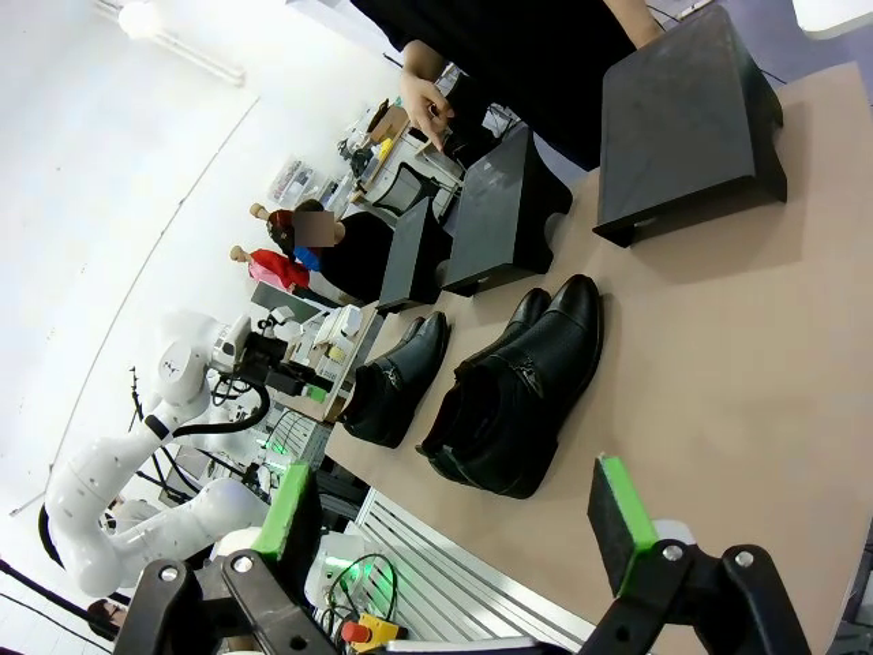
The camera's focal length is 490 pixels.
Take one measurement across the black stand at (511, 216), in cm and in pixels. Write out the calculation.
Actual size ≈ 25.9 cm
Edges: (496, 286), (531, 133)
Apparent size = sqrt((531 - 496)^2 + (286 - 133)^2) = 157 px
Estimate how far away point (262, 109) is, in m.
4.762
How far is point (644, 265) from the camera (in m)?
0.525
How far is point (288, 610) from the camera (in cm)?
8.8
